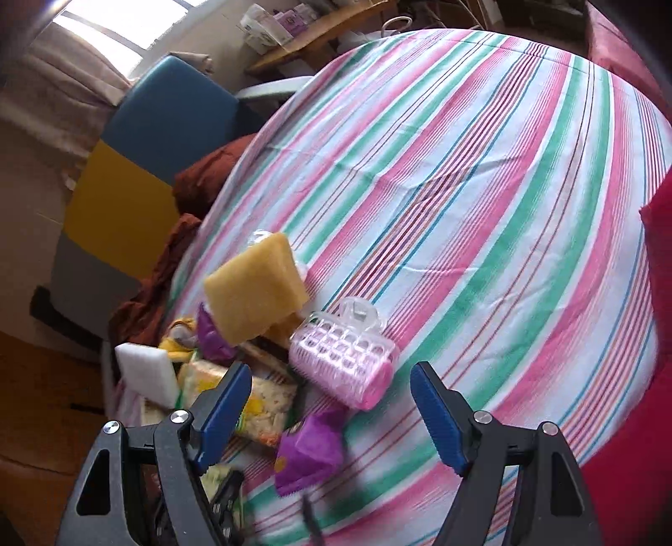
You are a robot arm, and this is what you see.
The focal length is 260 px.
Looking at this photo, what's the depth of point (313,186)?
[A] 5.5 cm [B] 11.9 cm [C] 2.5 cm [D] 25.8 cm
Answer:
D
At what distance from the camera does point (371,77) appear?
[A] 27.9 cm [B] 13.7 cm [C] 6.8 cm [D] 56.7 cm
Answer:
A
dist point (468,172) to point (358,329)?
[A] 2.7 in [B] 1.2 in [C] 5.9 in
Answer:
C
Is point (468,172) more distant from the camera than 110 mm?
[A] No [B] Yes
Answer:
B
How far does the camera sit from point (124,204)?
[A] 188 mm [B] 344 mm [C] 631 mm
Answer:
C
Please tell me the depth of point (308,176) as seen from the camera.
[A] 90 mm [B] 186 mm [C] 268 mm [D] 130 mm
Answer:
C
